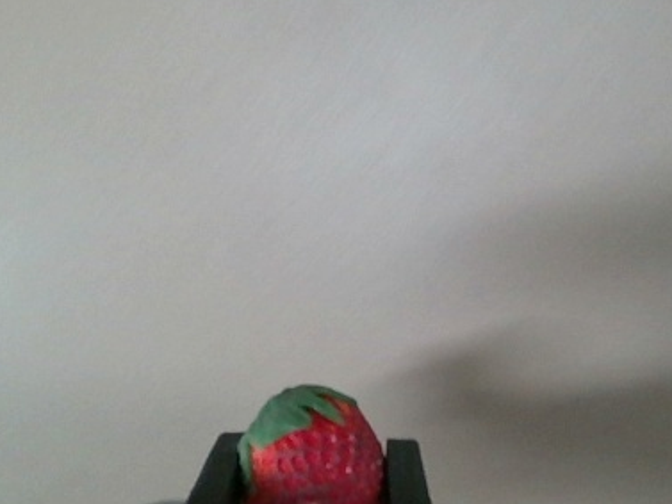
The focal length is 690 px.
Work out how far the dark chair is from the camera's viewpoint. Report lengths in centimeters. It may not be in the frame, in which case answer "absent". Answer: absent
How far off is the spot at pixel (91, 32) from whoever took this picture in centimeters? Answer: about 25.4 centimeters
Is a red strawberry in the frame? Answer: yes
